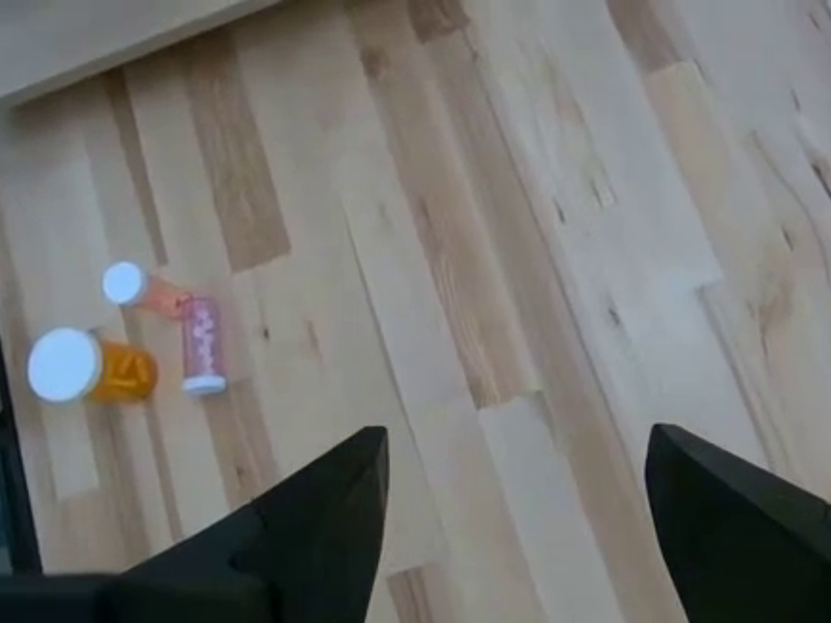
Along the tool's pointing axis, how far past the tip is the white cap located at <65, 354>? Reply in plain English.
It's 24.7cm.
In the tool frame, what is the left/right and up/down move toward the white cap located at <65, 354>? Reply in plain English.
Move the gripper 25.0cm to the left and 7.7cm down.
